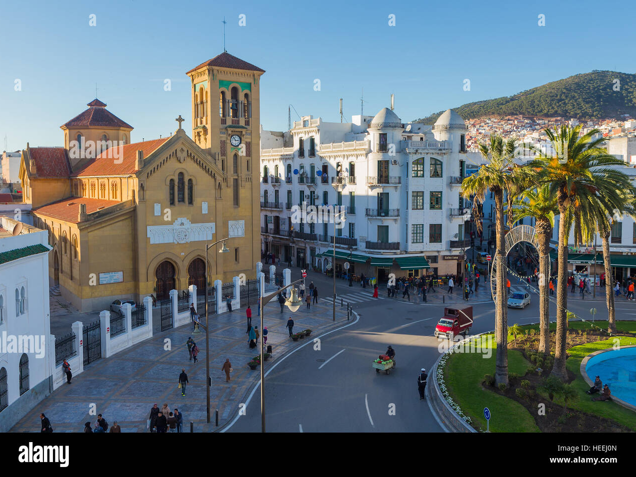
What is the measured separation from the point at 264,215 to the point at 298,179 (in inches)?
351

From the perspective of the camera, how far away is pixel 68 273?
1679 inches

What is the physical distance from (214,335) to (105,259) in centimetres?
1198

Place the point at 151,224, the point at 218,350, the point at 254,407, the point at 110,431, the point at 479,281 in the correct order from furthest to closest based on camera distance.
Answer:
the point at 479,281 → the point at 151,224 → the point at 218,350 → the point at 254,407 → the point at 110,431

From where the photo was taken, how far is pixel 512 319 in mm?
38975

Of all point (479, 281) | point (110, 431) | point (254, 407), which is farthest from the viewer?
point (479, 281)

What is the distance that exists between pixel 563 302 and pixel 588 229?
12.3 feet

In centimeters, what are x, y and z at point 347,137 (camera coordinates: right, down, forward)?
(345, -1183, 6294)

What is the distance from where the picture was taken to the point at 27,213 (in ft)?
183

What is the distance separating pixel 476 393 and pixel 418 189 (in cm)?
2929

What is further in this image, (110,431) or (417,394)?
(417,394)

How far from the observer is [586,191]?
25.6 meters

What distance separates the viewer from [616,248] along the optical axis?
49013 mm

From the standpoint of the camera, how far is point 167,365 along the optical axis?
28.9 metres

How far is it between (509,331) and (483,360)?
5.06 m

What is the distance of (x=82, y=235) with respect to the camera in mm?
39430

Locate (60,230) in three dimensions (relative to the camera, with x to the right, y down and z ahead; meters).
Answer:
(-21.60, -0.69, 45.02)

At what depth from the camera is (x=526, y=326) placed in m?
36.5

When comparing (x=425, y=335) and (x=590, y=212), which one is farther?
(x=425, y=335)

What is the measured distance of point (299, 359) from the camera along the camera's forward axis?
3028 cm

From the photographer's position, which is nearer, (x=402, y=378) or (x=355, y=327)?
(x=402, y=378)

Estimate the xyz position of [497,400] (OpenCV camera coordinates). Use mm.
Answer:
(7843, 7111, 23551)

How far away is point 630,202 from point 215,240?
32000 mm
